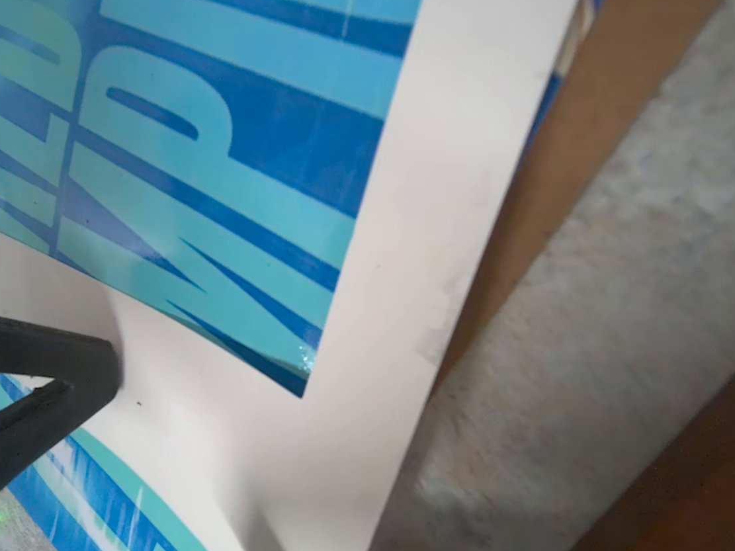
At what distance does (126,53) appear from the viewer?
0.120 m

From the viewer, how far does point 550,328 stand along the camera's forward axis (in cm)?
8.8

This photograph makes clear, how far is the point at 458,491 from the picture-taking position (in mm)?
94

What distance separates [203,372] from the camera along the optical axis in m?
0.114

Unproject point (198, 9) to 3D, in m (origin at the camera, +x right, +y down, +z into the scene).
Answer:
(-0.043, -0.061, 0.111)

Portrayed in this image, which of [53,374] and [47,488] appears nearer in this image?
[53,374]

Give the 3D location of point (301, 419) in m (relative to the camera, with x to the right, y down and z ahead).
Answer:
(-0.017, 0.033, 0.104)

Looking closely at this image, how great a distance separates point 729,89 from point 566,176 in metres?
0.021

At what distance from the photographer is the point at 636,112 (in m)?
0.082

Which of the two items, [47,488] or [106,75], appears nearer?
[106,75]

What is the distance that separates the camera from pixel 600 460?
0.281 feet

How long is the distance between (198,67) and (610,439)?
11.7 centimetres

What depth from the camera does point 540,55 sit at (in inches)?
3.39

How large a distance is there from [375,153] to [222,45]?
0.048 meters

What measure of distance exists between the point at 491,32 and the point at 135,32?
0.303ft

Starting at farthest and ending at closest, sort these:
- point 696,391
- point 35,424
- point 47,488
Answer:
point 47,488 > point 35,424 > point 696,391

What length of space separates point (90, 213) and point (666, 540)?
0.157 m

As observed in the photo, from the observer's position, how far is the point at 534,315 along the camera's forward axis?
0.088m

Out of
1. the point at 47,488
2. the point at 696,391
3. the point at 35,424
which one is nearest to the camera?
the point at 696,391

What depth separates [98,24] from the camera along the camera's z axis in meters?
0.124

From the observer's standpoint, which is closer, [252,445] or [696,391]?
[696,391]

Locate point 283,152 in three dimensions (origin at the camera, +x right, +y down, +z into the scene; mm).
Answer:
(-20, -26, 103)
